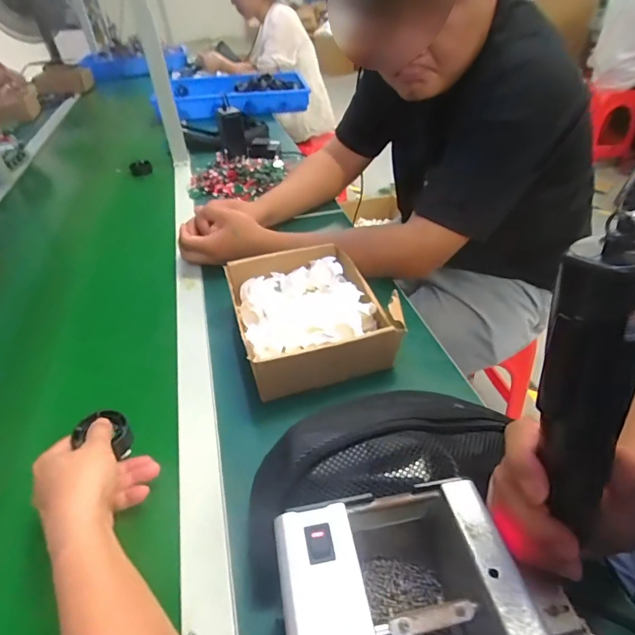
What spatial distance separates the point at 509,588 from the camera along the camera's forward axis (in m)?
0.213

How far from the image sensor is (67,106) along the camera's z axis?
1726mm

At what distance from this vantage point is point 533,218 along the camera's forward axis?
77.4 centimetres

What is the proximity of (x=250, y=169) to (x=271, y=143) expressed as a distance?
0.187 metres

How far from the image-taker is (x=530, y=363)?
93.6cm

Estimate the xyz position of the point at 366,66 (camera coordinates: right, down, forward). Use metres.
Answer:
(0.070, -0.356, 0.602)

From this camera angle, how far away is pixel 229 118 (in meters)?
0.993

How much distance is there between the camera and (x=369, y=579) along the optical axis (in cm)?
27.3

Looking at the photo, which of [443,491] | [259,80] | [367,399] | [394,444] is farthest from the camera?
[259,80]

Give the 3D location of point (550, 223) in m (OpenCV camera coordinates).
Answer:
(0.428, -0.173, 0.780)

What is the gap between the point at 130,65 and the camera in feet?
6.879

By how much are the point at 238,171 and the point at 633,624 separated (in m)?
0.917

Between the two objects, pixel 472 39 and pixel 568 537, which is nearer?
pixel 568 537

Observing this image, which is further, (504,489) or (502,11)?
(502,11)

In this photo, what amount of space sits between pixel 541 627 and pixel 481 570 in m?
0.032

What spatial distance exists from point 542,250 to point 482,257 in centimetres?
11.1

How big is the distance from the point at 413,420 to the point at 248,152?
0.909 meters

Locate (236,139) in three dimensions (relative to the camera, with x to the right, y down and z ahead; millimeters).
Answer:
(-199, -435, 1038)

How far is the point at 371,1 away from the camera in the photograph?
1.730 ft

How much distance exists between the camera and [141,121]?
152.0 cm

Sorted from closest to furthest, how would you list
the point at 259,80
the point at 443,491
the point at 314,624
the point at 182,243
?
the point at 314,624 → the point at 443,491 → the point at 182,243 → the point at 259,80

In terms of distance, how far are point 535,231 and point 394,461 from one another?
610 millimetres

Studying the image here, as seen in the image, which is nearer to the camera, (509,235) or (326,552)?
(326,552)
